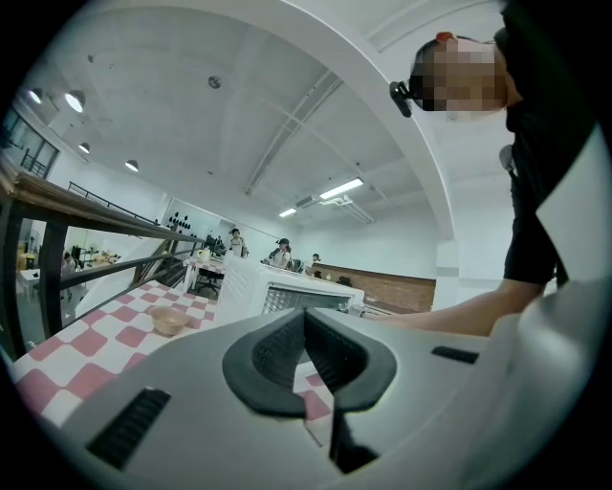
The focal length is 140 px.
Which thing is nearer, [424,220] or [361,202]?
[424,220]

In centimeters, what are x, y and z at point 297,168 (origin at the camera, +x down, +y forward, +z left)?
(-177.5, 337.5, 10.1)

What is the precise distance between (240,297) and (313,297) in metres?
0.35

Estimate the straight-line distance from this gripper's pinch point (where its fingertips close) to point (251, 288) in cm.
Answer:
16.9

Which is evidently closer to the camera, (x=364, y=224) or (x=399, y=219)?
(x=399, y=219)

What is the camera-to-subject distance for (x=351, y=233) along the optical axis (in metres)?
4.04

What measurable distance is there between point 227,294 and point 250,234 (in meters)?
5.34

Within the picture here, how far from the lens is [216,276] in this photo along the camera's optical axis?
8.643 feet

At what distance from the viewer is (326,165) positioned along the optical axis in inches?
116.49

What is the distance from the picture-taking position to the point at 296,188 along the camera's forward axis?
419.5cm

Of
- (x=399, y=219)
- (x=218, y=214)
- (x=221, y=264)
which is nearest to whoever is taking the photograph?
(x=221, y=264)

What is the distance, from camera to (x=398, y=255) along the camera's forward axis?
9.164ft

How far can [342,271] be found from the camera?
393.3cm

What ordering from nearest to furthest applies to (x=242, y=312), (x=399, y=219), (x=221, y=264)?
(x=242, y=312), (x=221, y=264), (x=399, y=219)

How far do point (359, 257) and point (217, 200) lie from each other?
518.8 cm

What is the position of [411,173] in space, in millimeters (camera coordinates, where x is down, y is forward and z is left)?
(-1260, 2200, -2077)

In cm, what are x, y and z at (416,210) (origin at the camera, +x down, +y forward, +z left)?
(-67.0, 268.3, -254.8)

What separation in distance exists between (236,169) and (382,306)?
517.8 centimetres

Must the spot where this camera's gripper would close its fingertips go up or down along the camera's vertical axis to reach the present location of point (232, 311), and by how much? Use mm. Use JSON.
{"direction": "down", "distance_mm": 106}

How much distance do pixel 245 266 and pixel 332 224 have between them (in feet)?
15.31

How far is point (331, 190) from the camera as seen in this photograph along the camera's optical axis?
9.861ft

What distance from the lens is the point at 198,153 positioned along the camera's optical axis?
3.44 m

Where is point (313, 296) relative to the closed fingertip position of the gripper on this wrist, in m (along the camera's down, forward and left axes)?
(0.171, 0.444, -0.037)

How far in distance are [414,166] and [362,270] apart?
9.369 ft

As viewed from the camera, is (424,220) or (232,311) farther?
(424,220)

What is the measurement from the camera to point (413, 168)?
1029mm

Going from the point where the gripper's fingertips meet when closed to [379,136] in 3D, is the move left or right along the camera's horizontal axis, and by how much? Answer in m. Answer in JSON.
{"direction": "right", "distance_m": 1.254}
